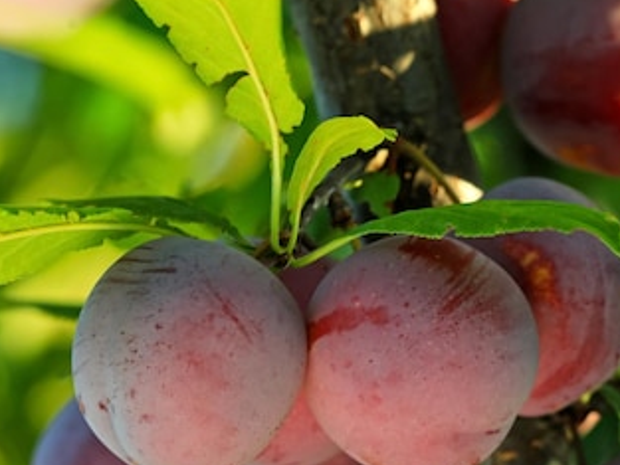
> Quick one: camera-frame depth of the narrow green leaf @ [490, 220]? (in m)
Roughly 0.477 metres
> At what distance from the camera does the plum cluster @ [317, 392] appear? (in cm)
Roughly 50.4 centimetres
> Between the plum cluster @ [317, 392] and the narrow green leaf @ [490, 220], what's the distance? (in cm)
Roughly 5.4 centimetres
